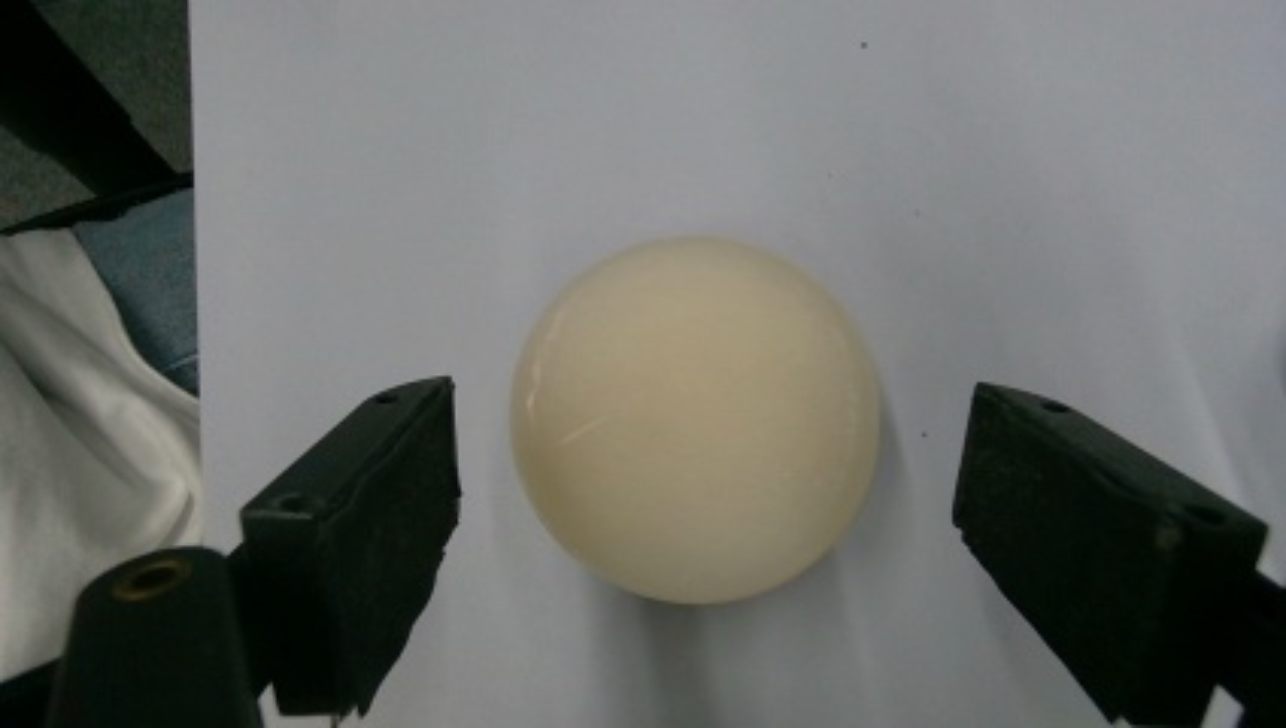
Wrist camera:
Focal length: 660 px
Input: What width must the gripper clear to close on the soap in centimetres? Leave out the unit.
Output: 6.3
